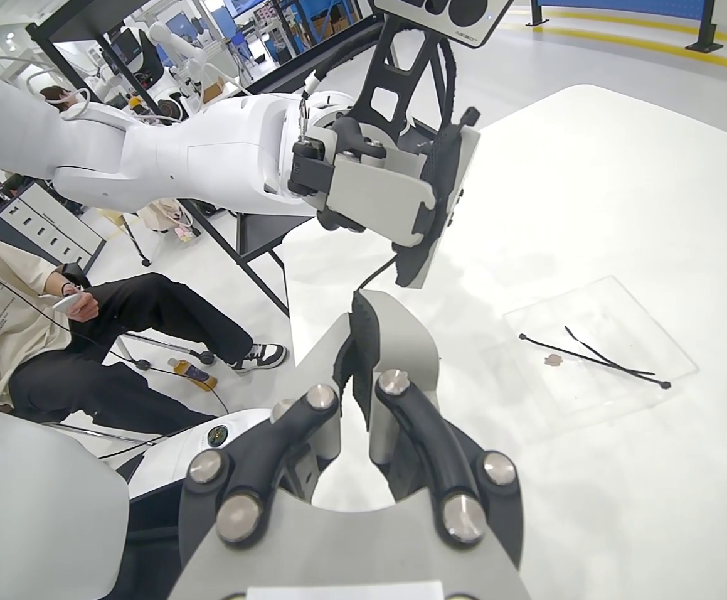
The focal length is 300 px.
the small brownish scrap at (552, 362) distance to camera (centimeters) = 25.6
the point at (341, 521) depth from viewpoint (centimeters) = 5.8
camera range to the point at (376, 489) (centimeters) = 24.6
the point at (265, 344) depth (centimeters) = 131.2
less depth (the point at (507, 57) vs the point at (326, 492)) = point at (326, 492)
